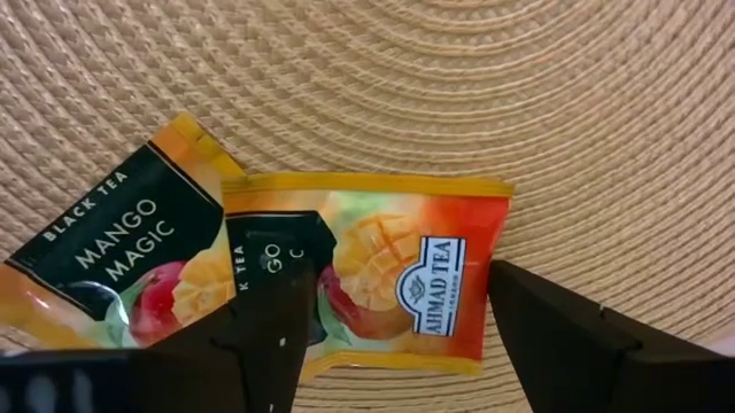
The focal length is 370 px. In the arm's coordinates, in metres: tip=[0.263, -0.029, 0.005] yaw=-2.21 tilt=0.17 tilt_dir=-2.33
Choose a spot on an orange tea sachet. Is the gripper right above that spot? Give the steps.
Orange tea sachet: pixel (396, 233)
Spot straight below the gripper: (405, 275)
Offset right in the image ≈ -0.003 m
Offset up in the image ≈ 0.014 m
Image right, in the arm's axes = (cos(yaw), sin(yaw)) = (cos(-2.21), sin(-2.21)) = (-0.597, -0.803)
Image up, in the arm's axes = (-sin(yaw), cos(yaw)) = (0.803, -0.597)
Move = offset right × image right + offset up × image up = -0.003 × (-0.597, -0.803) + 0.014 × (0.803, -0.597) = (0.013, -0.006) m
Goal = tip + move = (0.263, -0.029) + (0.013, -0.006) = (0.276, -0.035) m
Distance to move = √(0.013² + (-0.006)²) = 0.014 m
Lined up (within 0.02 m)? 0.014 < 0.02, so yes
